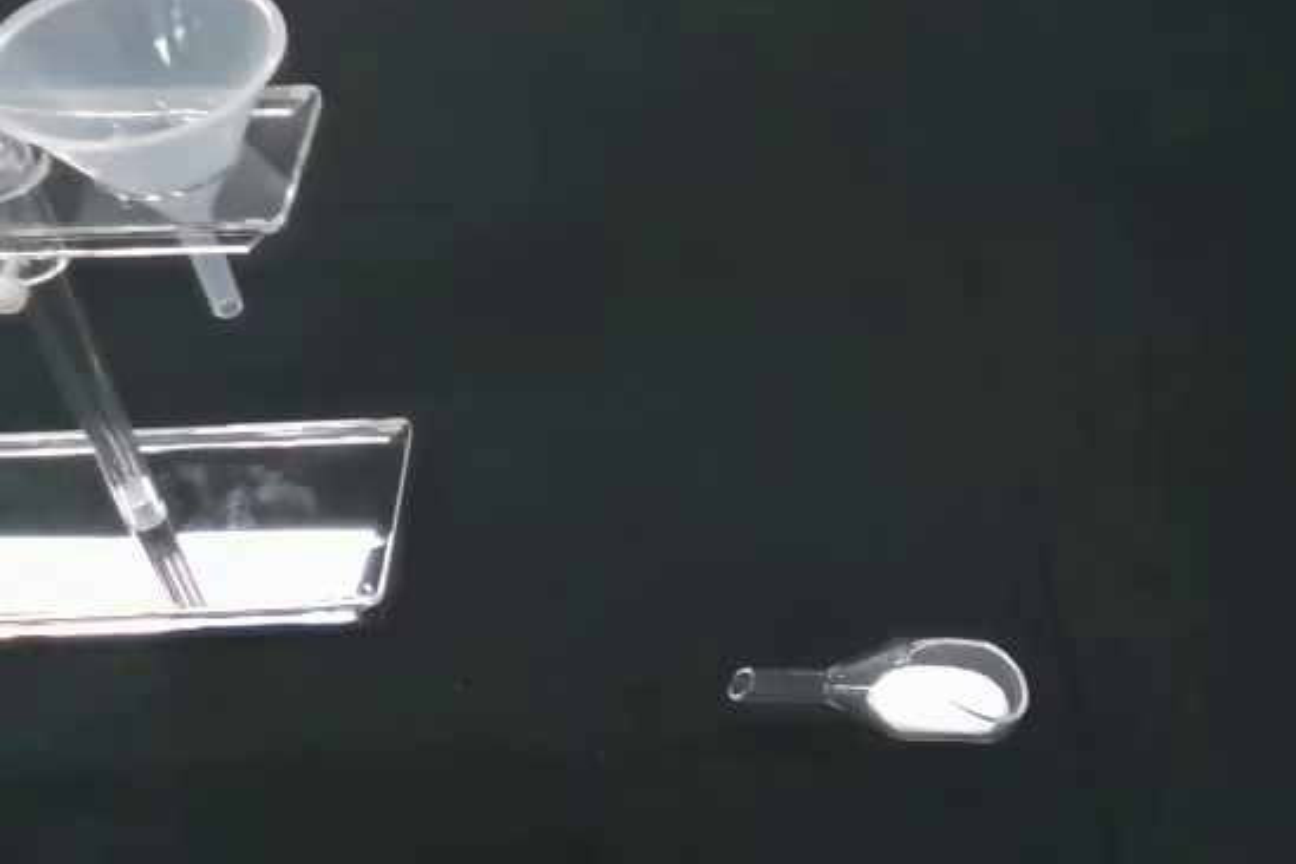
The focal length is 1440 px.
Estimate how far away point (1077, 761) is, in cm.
50.8
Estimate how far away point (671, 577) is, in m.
0.564
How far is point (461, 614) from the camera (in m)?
0.551
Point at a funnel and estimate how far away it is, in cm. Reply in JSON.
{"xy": [133, 72], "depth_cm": 46.4}
